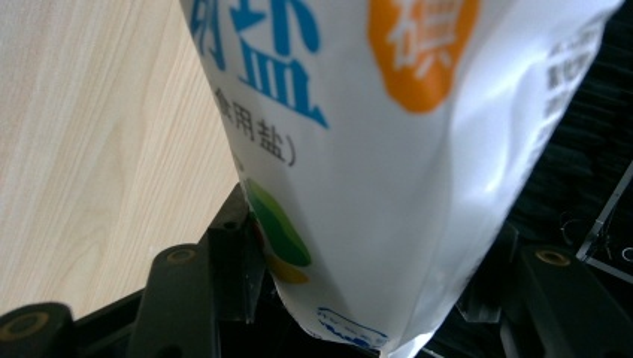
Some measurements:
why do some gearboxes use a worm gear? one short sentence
It gives a large speed reduction in a compact space and often resists being back-driven.
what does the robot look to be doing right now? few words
gripping a packaged item
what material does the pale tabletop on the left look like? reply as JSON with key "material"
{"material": "wood or wood-look laminate"}
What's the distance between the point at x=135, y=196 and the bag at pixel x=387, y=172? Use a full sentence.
The distance from the point at x=135, y=196 to the bag at pixel x=387, y=172 is 23.9cm.
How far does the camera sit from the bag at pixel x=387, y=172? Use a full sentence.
The range from the camera to the bag at pixel x=387, y=172 is 5.2cm.
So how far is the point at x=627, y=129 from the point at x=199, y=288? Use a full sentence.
The point at x=627, y=129 and the point at x=199, y=288 are 285.1cm apart.
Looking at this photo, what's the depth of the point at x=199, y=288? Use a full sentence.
In camera coordinates, the point at x=199, y=288 has a depth of 6.0cm.
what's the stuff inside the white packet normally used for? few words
seasoning food
